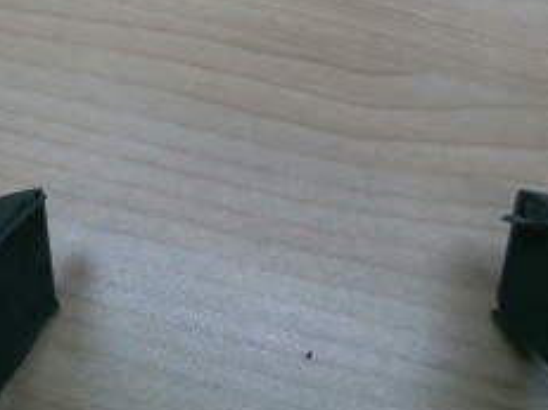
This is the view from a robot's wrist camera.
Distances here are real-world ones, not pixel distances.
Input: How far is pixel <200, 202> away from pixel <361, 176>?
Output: roughly 1.4 in
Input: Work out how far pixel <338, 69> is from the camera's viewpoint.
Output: roughly 4.9 in
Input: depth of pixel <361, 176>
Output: roughly 4.5 in
